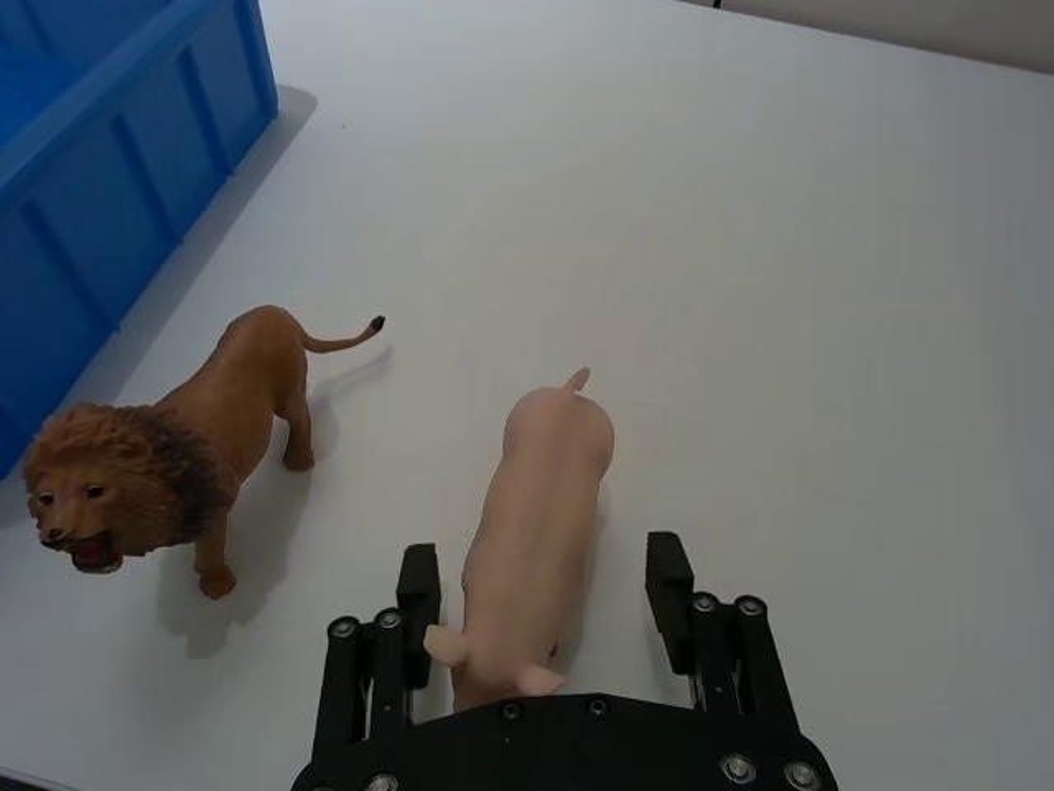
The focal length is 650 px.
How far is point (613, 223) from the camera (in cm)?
28.5
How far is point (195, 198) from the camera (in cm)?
25.9
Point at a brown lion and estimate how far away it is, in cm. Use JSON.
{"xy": [180, 454], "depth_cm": 14.0}
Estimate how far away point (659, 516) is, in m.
0.201
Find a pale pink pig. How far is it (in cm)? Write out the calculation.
Pixel: (542, 510)
Edge pixels: (478, 527), (590, 558)
Size in pixels = √((590 − 478)² + (558 − 527)²) = 116 px
Physical size ≈ 2.9 cm
Distance from the camera = focal length × physical size ÷ size in pixels = 650 × 2.9 ÷ 116 = 16.2 cm
